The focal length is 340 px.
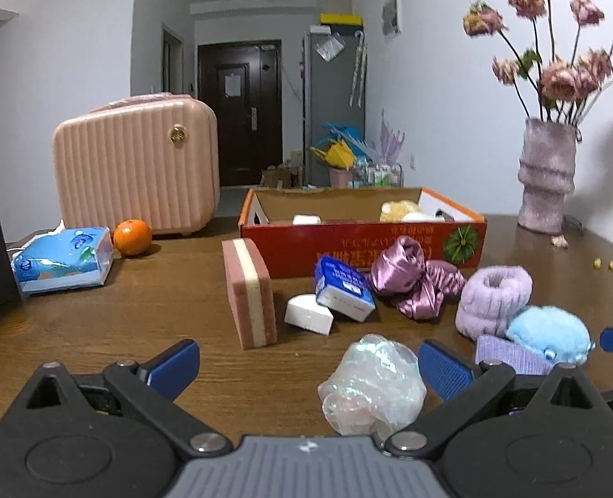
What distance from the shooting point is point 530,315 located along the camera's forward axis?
10.45 inches

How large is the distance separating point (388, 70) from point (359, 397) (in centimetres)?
251.1

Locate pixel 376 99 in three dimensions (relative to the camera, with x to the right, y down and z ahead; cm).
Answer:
(56.9, -122.1, 258.3)

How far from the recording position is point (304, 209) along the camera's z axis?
623 millimetres

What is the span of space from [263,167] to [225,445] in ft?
16.227

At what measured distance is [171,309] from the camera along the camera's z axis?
35.3 cm

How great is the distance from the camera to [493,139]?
1112mm

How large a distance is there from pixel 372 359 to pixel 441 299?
0.177 m

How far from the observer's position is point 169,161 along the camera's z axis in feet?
1.696

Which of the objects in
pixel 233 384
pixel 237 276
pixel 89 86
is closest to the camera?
pixel 233 384

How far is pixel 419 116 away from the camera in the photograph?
1.785 metres

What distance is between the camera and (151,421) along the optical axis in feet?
0.211

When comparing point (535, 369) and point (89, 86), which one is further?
point (89, 86)

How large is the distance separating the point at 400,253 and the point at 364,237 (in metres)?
0.079

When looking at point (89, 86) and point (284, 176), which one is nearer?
point (89, 86)

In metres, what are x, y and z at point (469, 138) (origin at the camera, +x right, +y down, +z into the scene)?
(0.685, -0.468, 1.279)

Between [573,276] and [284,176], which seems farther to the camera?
[284,176]

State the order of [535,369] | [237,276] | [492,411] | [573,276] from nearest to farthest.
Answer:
[492,411]
[535,369]
[237,276]
[573,276]

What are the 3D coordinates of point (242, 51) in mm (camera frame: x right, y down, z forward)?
(-896, -2755, 4157)

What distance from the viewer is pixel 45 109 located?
7.153 ft

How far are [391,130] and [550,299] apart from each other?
84.61 inches

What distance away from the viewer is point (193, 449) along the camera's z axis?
0.057 metres

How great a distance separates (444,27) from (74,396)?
182.7cm
